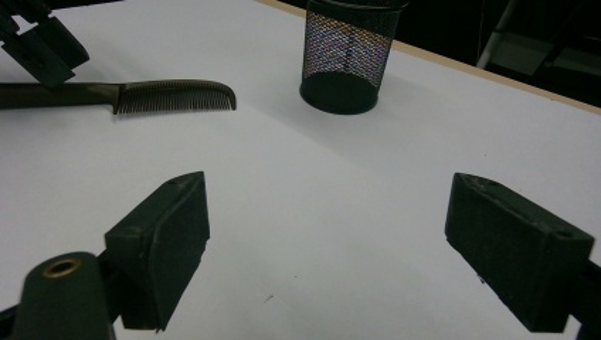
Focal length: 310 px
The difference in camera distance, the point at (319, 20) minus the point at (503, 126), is -5.3 cm.
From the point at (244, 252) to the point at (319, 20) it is 19.3 cm.
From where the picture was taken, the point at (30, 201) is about 19.7 cm away.
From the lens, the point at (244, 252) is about 18.3 cm away.
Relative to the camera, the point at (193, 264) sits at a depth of 8.4 cm.
